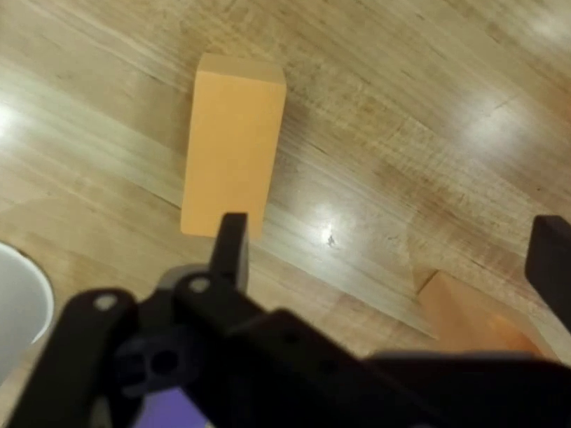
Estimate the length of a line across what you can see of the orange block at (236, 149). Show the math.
Physical size ≈ 3.6 cm
Edge pixels: (188, 142), (274, 156)
Size in pixels = √((274 - 188)² + (156 - 142)²) = 87 px
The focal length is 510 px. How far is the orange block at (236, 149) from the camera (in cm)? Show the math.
Depth = focal length · physical size / size in pixels = 510 · 3.6 / 87 = 21.1 cm
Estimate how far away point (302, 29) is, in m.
0.24
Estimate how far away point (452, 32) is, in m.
0.25
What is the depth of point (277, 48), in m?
0.24
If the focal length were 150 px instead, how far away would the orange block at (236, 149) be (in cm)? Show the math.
Depth = focal length · physical size / size in pixels = 150 · 3.6 / 87 = 6.2 cm
